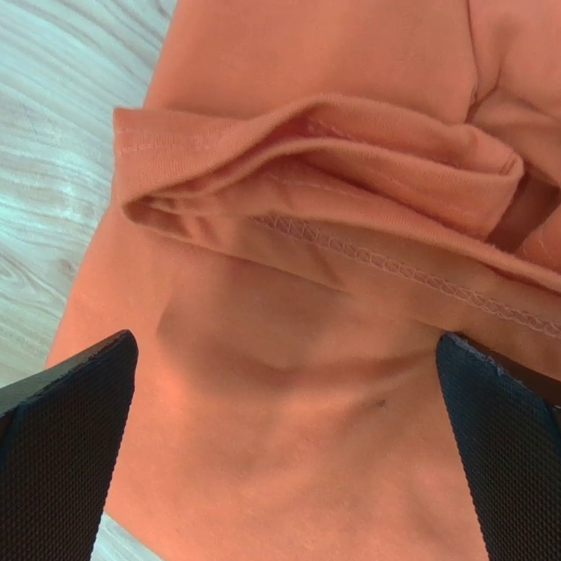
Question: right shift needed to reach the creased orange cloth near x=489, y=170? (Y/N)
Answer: Y.

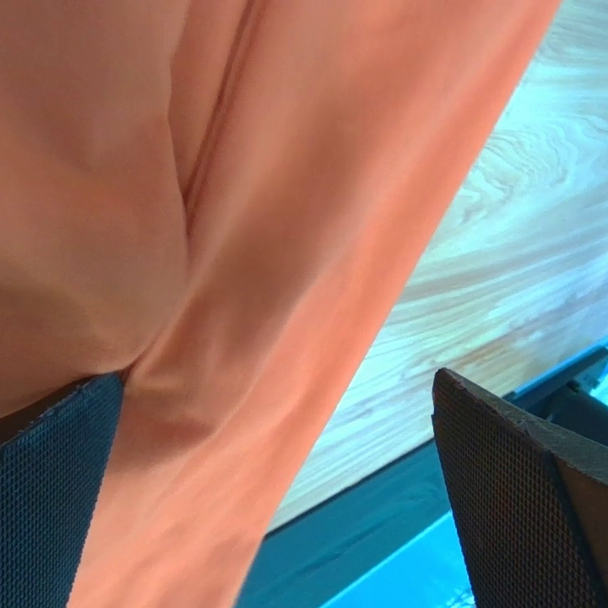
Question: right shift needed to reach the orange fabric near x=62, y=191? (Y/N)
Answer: N.

